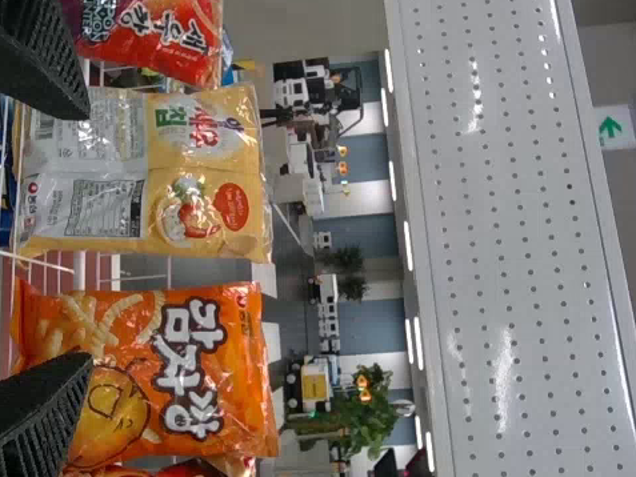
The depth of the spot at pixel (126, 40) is 49.5 centimeters.
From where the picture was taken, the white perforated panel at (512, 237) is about 50.7 centimeters away.
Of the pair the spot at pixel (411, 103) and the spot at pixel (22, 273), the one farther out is the spot at pixel (411, 103).
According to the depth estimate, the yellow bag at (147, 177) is 46.3 centimeters from the camera.
